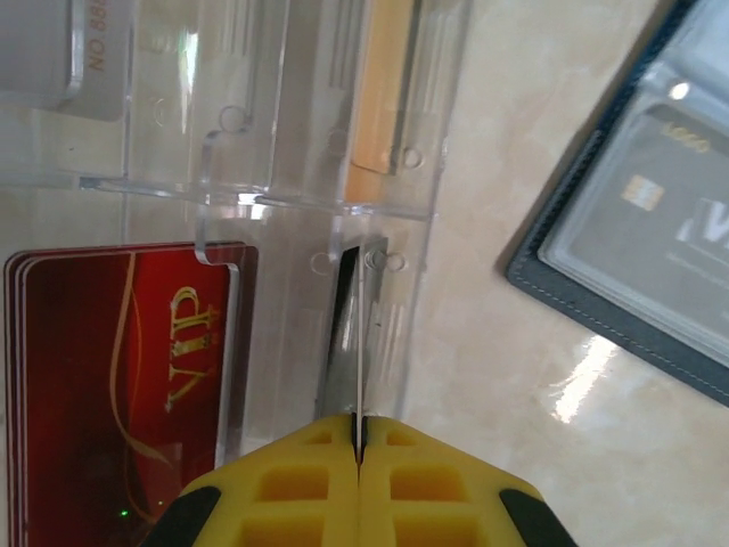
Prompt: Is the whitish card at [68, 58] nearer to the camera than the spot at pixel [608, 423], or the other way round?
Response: whitish card at [68, 58]

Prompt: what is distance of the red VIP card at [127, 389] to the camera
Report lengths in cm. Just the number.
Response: 9.1

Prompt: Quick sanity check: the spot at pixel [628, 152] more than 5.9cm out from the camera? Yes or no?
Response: yes

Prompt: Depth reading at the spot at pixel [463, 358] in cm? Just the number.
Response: 16.8

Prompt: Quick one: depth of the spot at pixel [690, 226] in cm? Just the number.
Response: 14.4

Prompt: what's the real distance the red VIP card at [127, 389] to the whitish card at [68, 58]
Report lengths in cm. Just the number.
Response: 6.3

